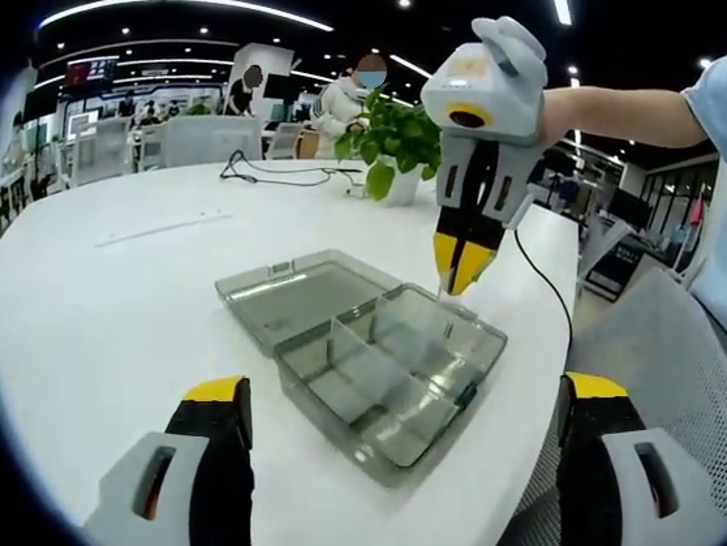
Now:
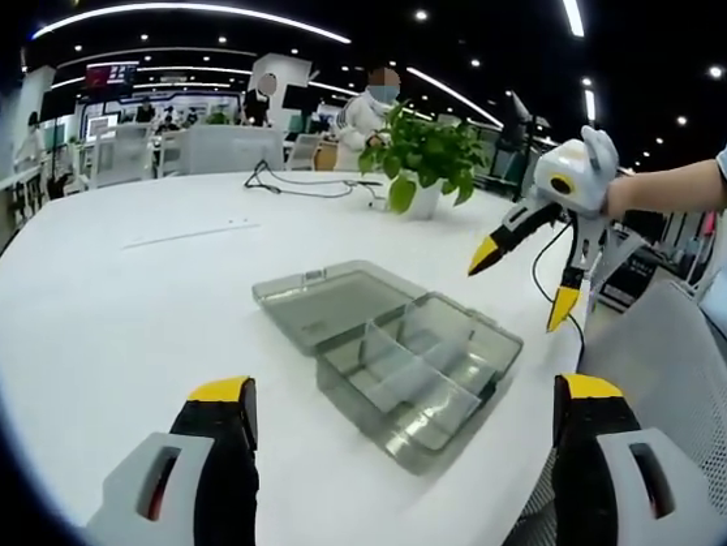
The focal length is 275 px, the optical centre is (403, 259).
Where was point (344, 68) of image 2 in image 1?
[326, 56]
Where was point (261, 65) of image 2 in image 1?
[242, 55]
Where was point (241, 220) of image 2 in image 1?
[214, 212]
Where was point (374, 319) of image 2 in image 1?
[339, 316]
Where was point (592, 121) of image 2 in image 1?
hidden
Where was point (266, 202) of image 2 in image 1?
[241, 192]
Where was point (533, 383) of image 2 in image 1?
[519, 382]
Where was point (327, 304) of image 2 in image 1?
[294, 299]
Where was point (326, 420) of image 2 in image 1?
[291, 427]
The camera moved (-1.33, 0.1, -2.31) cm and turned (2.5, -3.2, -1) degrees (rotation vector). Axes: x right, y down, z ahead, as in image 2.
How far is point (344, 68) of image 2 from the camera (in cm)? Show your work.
In image 1: (326, 56)
Lens distortion: too large to triangulate
Estimated depth ≈ 451.7 cm
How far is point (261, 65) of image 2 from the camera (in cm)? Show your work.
In image 1: (242, 55)
Lens distortion: too large to triangulate
Estimated depth ≈ 381.0 cm
